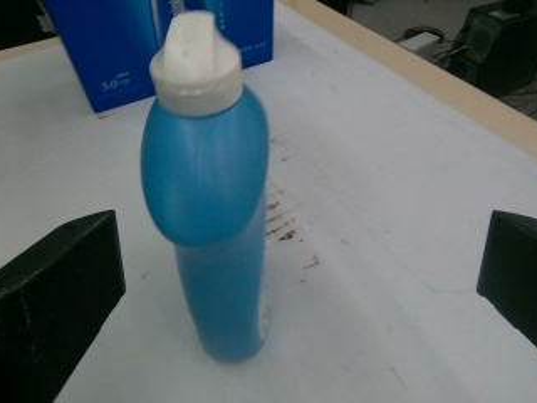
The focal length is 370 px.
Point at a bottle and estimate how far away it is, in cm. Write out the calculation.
Position in the image: (210, 209)
Edge pixels: (141, 180), (265, 182)
Apparent size = sqrt((265 - 141)^2 + (182 - 180)^2) = 124 px
Actual size ≈ 4.6 cm
Depth = focal length * actual size / apparent size = 370 * 4.6 / 124 = 13.7 cm
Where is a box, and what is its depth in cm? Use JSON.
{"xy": [119, 42], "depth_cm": 38.7}
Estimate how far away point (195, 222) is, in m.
0.13
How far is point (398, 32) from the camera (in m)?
2.02
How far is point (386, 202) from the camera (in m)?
0.33
